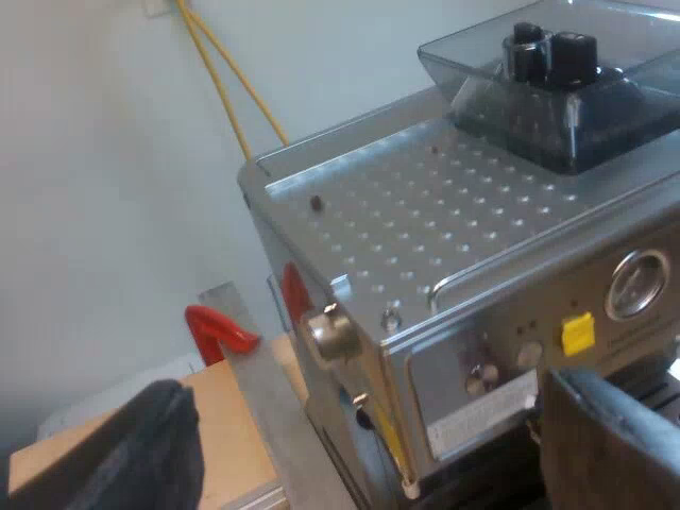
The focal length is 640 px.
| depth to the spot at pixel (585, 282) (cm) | 33.7 |
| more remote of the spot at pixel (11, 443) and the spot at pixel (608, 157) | spot at pixel (11, 443) |
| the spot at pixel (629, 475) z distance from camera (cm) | 8.6 |
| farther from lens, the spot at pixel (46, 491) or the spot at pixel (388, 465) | spot at pixel (388, 465) |
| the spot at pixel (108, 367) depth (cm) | 102.1 |
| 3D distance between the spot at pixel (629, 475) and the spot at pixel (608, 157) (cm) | 33.7 |
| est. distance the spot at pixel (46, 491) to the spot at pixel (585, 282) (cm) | 30.4 |
